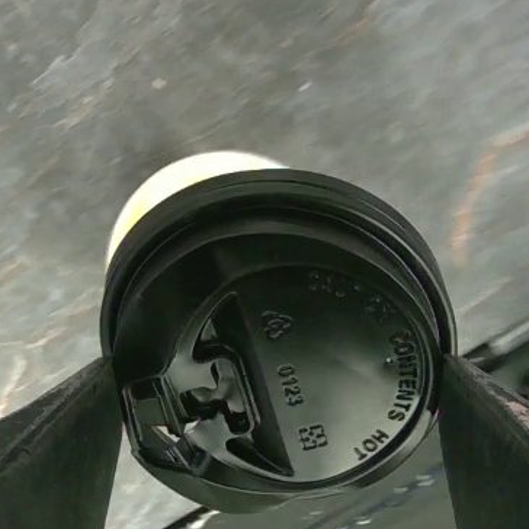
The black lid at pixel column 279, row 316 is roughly 7.7 centimetres across.
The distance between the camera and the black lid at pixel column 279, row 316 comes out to 13.6 centimetres.
